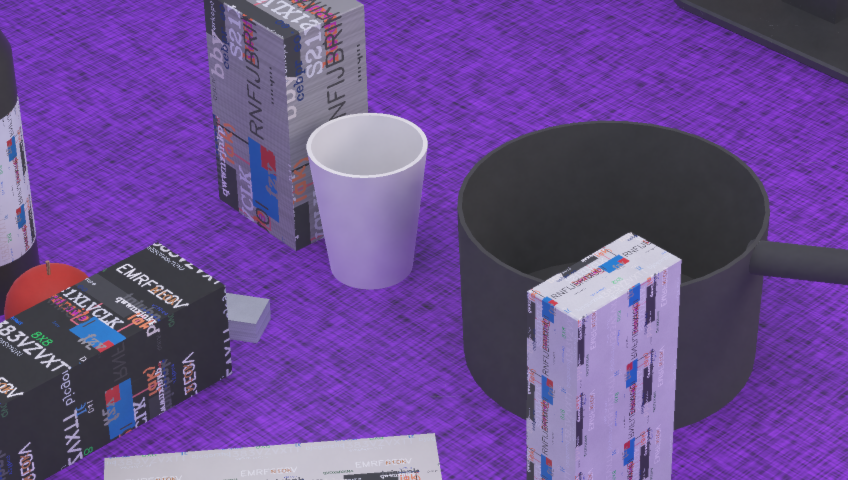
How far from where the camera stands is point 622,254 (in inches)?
55.87

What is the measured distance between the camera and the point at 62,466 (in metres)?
1.564

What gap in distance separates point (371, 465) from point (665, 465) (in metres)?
0.190

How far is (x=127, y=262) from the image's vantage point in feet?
5.329

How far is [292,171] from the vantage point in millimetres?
1721

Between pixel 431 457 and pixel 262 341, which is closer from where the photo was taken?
pixel 431 457

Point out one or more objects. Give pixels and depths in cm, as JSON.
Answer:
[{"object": "pot", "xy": [600, 200], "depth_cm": 170.9}, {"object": "box", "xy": [280, 101], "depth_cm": 169.4}]

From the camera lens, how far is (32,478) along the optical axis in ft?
5.081

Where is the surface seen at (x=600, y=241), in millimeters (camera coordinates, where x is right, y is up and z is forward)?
(123, -1, 1727)

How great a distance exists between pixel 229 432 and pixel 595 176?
12.27 inches

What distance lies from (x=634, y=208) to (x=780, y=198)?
14.7cm

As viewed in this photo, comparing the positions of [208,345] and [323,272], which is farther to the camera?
[323,272]

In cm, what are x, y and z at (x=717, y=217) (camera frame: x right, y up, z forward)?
(19.7, 1.5, 167.3)

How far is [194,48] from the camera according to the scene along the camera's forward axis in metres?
1.997

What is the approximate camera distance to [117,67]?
1.975m

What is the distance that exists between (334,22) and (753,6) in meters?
0.467

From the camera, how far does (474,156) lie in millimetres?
1857

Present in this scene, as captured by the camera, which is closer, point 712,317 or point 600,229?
point 712,317
